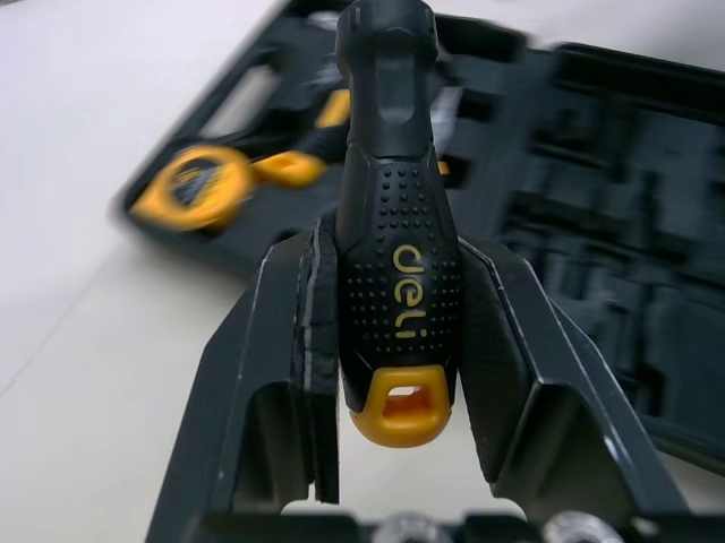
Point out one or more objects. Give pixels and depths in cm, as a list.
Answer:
- black-handled screwdriver (385, 113): 8.4 cm

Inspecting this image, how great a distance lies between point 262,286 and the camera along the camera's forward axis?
0.07m

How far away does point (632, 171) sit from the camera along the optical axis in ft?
0.89

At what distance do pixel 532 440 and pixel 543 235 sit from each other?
8.25 inches

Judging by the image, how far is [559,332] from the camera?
62 millimetres

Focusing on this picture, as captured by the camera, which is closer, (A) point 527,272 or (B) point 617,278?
(A) point 527,272

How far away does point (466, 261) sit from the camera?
0.08 metres

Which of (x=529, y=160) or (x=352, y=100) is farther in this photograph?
(x=529, y=160)

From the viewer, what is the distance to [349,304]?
0.252 ft

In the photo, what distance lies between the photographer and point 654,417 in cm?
19.7

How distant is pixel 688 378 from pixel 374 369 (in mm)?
202

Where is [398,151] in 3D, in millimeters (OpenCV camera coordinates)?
(7, -22, 82)

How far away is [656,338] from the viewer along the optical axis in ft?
0.72

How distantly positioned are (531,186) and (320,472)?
0.25 metres

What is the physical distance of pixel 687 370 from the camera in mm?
209

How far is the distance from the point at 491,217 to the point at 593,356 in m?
0.21

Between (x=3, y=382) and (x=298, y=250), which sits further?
(x=3, y=382)

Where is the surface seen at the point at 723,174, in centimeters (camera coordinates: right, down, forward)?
(21.5, -5.7, 26.1)
